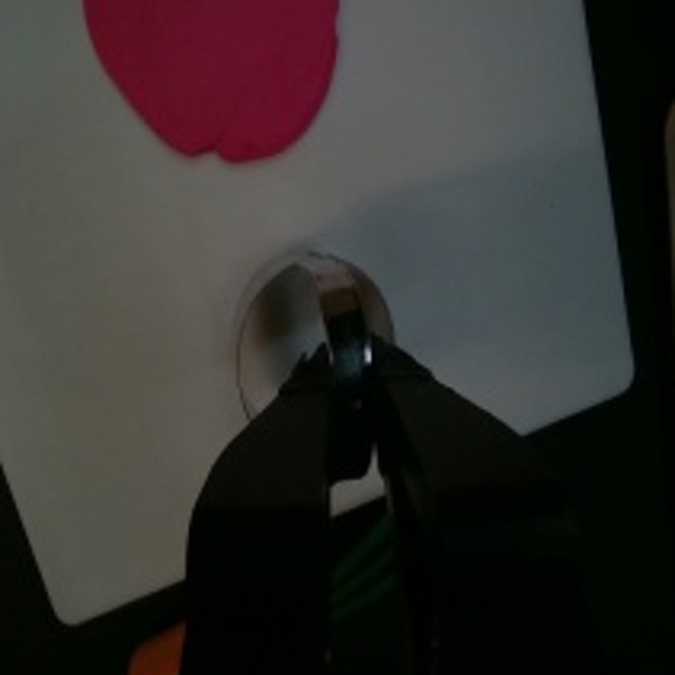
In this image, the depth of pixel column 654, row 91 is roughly 0.216 m.
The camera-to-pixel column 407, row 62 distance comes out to 0.199 m.
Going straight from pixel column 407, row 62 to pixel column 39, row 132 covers 0.146 m.
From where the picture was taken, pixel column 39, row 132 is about 0.185 m away.
